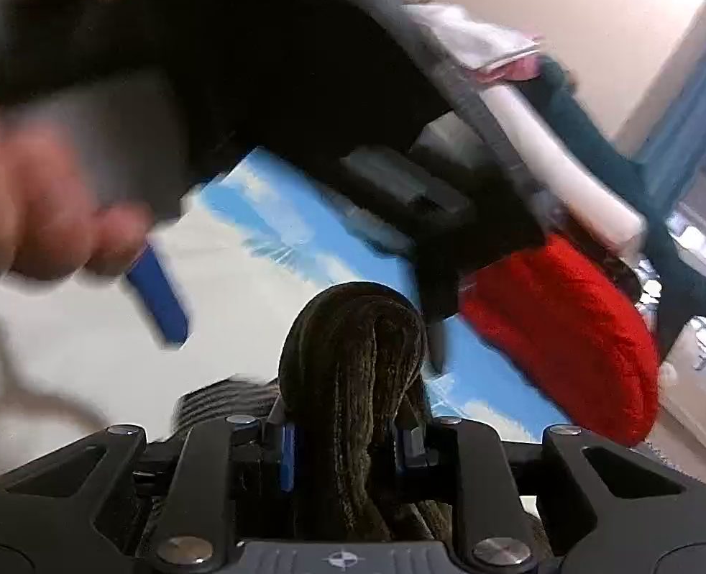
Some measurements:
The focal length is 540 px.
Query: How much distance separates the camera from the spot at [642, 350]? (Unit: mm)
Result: about 922 millimetres
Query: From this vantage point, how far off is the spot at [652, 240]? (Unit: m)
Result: about 1.092 metres
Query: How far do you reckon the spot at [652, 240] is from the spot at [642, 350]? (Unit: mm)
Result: about 311 millimetres
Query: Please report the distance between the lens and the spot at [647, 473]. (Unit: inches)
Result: about 2.9 inches
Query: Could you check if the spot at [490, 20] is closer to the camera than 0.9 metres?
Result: no
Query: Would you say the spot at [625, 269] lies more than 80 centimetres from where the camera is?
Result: yes
